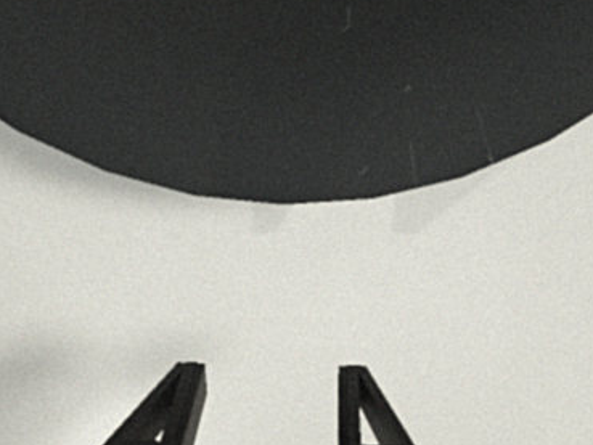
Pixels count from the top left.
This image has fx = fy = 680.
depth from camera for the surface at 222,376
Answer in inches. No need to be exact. 6 in
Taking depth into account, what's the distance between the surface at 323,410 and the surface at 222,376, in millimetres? 25 mm
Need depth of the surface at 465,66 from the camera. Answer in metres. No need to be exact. 0.12 m
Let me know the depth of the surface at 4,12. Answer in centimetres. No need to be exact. 12 cm
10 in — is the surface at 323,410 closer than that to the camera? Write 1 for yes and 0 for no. 1
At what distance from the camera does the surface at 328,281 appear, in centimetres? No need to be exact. 15 cm
